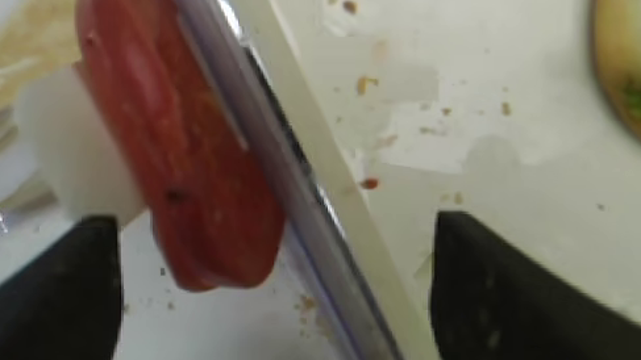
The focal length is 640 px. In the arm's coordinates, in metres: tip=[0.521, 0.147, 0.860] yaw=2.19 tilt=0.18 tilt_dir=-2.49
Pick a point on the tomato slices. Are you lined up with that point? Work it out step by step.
Tomato slices: at (178, 129)
Going straight down, the gripper lands at: (275, 177)
Gap right in the picture ≈ -0.022 m
Gap up in the picture ≈ 0.018 m
Picture right, in the arm's axes = (cos(yaw), sin(yaw)) = (cos(2.19), sin(2.19)) = (-0.580, 0.814)
Picture up, in the arm's axes = (-sin(yaw), cos(yaw)) = (-0.814, -0.580)
Move = gap right × picture right + gap up × picture up = -0.022 × (-0.580, 0.814) + 0.018 × (-0.814, -0.580) = (-0.002, -0.028) m
New position = tip + move = (0.521, 0.147) + (-0.002, -0.028) = (0.519, 0.119) m
Distance to move = √((-0.002)² + (-0.028)²) = 0.028 m
Lined up (within 0.02 m)? 0.028 ≥ 0.02, so no
